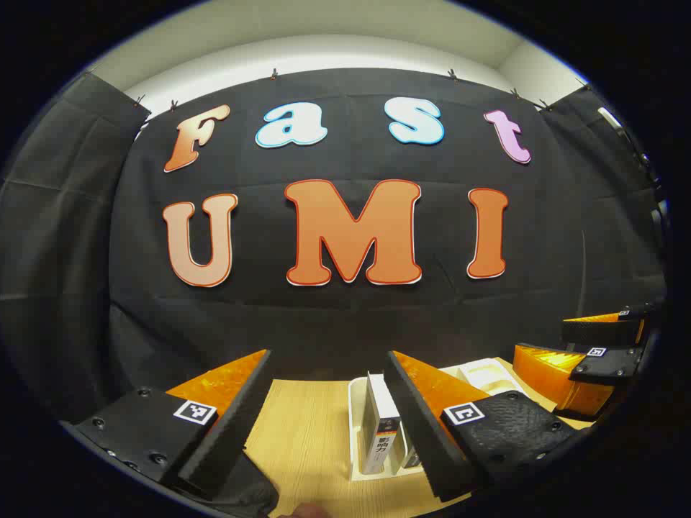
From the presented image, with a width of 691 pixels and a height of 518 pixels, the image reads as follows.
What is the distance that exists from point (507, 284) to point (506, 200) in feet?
1.007

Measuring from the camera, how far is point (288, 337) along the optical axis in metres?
0.678

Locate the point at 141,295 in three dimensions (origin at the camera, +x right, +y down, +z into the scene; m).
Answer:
(-0.825, 0.166, 0.652)

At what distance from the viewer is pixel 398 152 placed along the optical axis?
0.621 metres

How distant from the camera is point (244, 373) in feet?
0.351

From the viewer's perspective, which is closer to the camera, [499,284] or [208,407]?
[208,407]

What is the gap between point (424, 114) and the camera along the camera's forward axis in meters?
0.612

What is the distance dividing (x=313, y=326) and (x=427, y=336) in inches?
14.40

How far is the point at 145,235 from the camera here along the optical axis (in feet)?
2.176

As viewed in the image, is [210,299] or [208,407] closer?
[208,407]

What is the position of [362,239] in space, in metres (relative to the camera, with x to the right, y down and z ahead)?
(0.047, -0.061, 0.624)

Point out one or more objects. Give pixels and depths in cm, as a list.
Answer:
- white book [379, 424]: 23.9 cm

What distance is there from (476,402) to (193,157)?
100.2 centimetres

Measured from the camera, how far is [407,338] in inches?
26.46

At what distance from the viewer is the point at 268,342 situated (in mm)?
681

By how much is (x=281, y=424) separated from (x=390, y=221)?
705 mm

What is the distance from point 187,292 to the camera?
676 mm
